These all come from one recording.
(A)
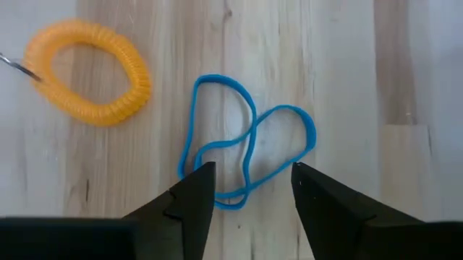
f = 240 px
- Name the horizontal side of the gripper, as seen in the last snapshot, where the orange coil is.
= left
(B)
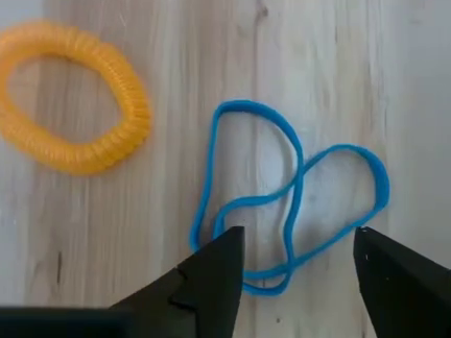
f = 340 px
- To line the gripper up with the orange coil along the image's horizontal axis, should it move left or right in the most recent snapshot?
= left
